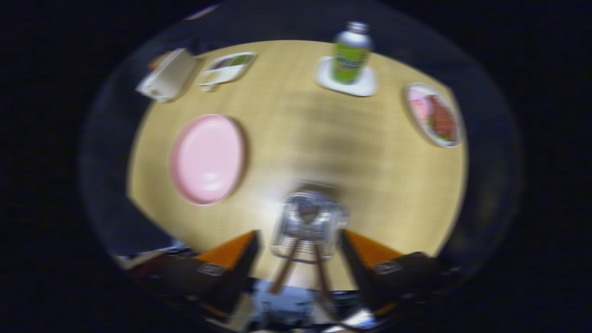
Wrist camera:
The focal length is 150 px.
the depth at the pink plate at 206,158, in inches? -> 10.7
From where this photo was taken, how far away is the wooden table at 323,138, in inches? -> 10.4
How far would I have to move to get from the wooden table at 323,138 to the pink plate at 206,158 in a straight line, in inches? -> 9.5
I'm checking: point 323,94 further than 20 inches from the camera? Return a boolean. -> False
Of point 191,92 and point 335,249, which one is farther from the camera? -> point 191,92
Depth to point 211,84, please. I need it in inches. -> 10.8
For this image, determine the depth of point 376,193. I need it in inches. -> 9.8
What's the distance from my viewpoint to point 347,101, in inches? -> 10.5
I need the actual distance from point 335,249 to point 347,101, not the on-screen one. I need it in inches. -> 13.5
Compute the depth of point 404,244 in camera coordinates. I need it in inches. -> 9.1
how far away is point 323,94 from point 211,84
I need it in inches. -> 11.4
